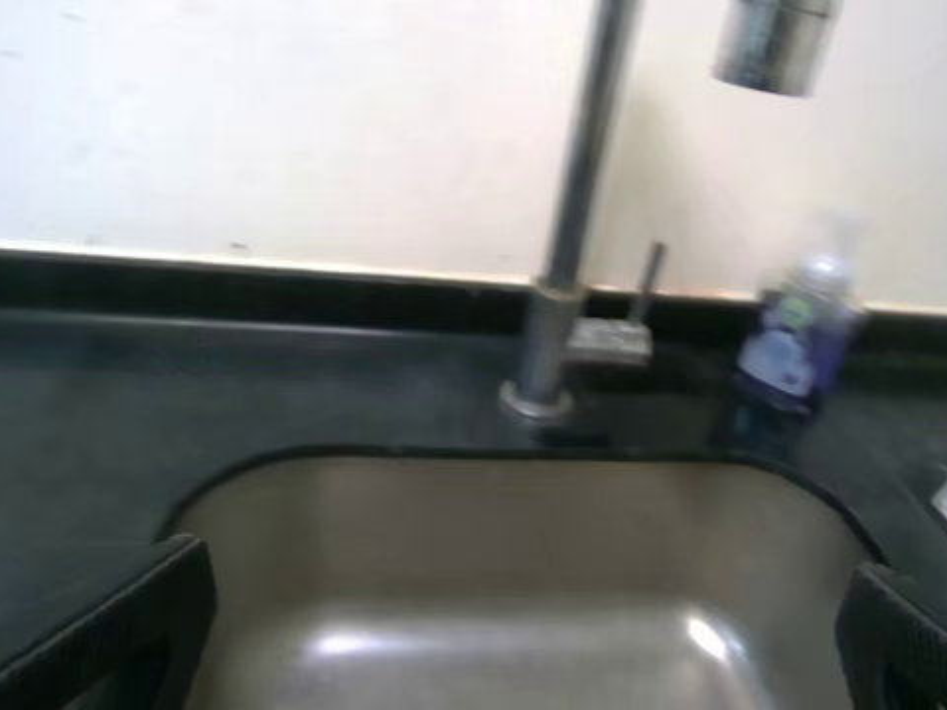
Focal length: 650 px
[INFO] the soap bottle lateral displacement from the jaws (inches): right: 7.8
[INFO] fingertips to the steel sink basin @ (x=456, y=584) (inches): 16.7
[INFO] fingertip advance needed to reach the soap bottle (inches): 14.7
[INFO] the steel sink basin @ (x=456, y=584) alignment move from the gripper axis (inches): left: 2.3 / down: 12.2
